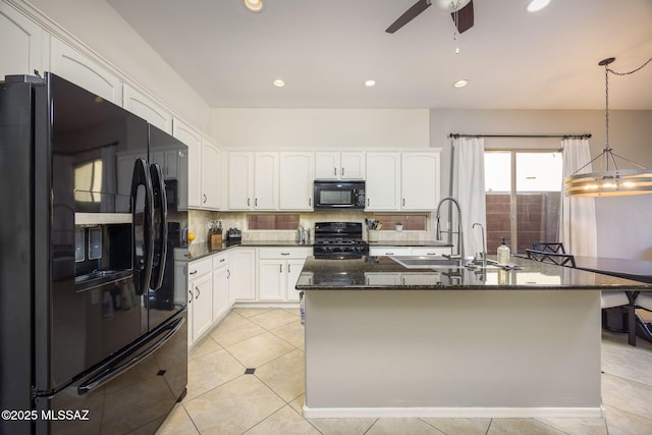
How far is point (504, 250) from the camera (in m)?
1.73
